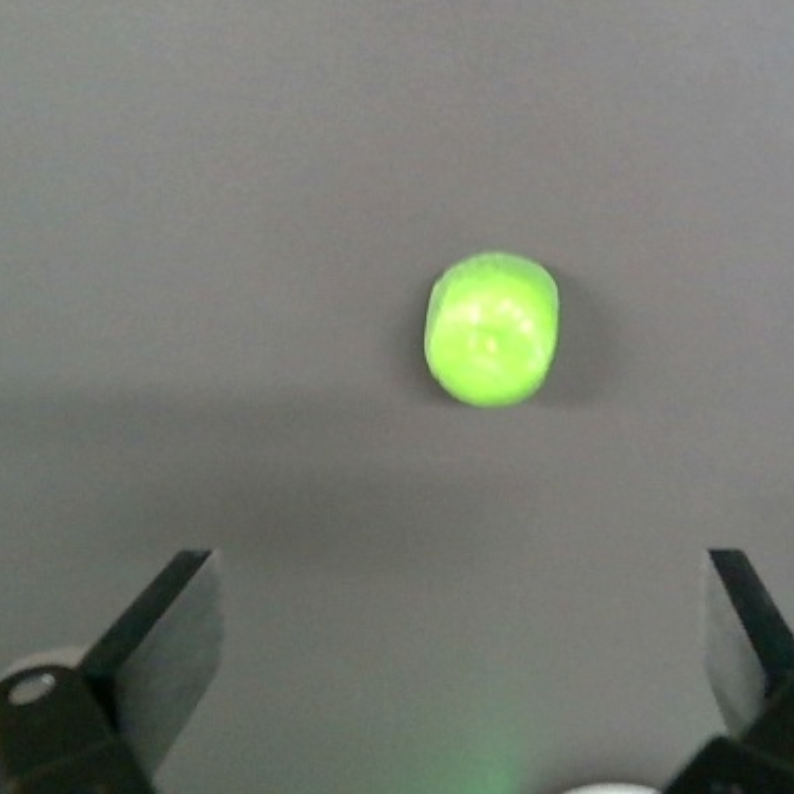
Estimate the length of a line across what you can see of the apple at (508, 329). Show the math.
Physical size ≈ 6.5 cm
Edges: (425, 329), (558, 329)
Size in the image = 558 - 425 = 133 px
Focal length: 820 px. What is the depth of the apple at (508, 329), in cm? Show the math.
Distance from the camera = focal length * physical size / size in the image = 820 * 6.5 / 133 = 40.1 cm
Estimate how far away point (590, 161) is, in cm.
42.7
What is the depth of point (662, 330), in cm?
44.4
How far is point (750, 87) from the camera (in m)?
0.417
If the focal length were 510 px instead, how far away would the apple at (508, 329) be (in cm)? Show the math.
Distance from the camera = focal length * physical size / size in the image = 510 * 6.5 / 133 = 24.9 cm
